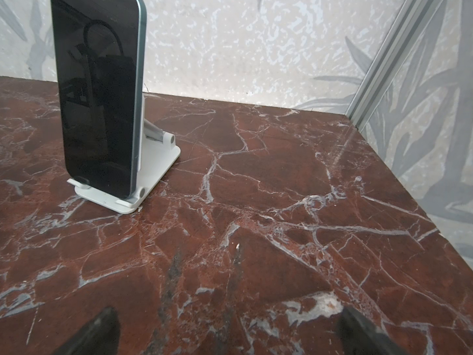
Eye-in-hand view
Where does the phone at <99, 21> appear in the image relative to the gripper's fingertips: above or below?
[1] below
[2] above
[2] above

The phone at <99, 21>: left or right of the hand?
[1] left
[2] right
[1] left

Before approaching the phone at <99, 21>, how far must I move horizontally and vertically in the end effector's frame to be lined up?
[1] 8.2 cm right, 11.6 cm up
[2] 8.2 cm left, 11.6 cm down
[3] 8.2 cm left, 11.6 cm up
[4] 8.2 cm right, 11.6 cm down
[3] 8.2 cm left, 11.6 cm up

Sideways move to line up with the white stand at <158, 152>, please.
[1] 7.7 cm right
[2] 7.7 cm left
[2] 7.7 cm left

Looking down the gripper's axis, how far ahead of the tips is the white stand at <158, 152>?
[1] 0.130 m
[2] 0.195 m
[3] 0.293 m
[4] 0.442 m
[2] 0.195 m

